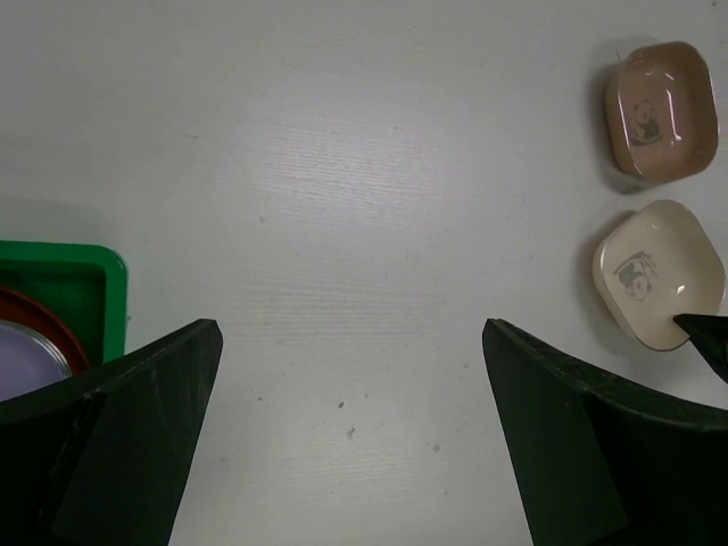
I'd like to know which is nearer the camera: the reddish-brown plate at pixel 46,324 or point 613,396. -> point 613,396
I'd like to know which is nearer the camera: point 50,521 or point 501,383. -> point 50,521
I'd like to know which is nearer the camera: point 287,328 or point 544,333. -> point 287,328
